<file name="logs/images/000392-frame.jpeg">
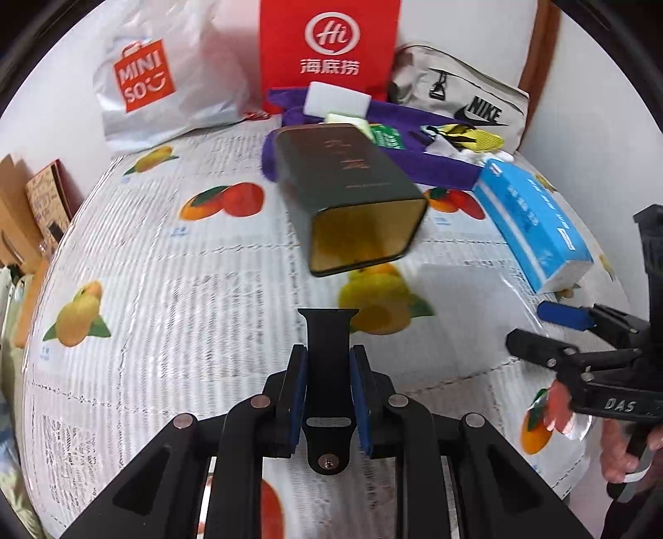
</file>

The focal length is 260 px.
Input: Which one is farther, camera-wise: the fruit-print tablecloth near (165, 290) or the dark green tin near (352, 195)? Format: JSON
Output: {"estimate": "fruit-print tablecloth"}
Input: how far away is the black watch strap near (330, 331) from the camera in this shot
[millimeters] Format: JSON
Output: {"estimate_mm": 131}
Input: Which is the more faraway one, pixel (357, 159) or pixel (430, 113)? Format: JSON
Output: {"estimate": "pixel (430, 113)"}
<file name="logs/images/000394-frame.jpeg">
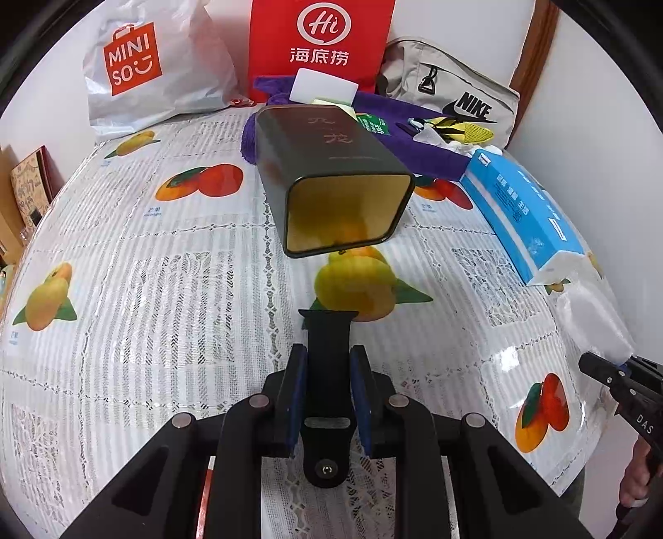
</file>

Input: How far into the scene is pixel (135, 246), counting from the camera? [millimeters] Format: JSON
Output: {"estimate_mm": 148}
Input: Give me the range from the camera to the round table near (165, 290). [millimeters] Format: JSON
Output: {"estimate_mm": 135}
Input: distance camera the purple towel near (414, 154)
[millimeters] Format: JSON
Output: {"estimate_mm": 238}
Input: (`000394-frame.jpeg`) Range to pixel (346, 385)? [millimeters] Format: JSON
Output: {"estimate_mm": 116}
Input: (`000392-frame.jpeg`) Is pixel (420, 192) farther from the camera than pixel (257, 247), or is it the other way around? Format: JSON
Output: {"estimate": "pixel (257, 247)"}
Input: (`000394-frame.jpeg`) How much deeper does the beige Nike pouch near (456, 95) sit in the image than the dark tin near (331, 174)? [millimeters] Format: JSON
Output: {"estimate_mm": 214}
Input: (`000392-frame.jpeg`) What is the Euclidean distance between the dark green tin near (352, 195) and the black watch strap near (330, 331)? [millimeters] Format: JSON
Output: {"estimate_mm": 76}
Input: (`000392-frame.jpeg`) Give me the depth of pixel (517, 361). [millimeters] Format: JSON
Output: {"estimate_mm": 151}
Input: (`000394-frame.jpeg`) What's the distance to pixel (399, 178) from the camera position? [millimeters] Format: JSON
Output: {"estimate_mm": 134}
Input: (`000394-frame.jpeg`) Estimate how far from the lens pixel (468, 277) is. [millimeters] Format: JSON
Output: {"estimate_mm": 180}
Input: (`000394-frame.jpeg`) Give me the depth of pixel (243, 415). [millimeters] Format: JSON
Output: {"estimate_mm": 69}
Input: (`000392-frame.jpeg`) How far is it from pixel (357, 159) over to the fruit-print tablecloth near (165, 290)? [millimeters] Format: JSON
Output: {"estimate_mm": 165}
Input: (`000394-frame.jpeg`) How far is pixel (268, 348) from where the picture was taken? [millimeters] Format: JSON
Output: {"estimate_mm": 127}
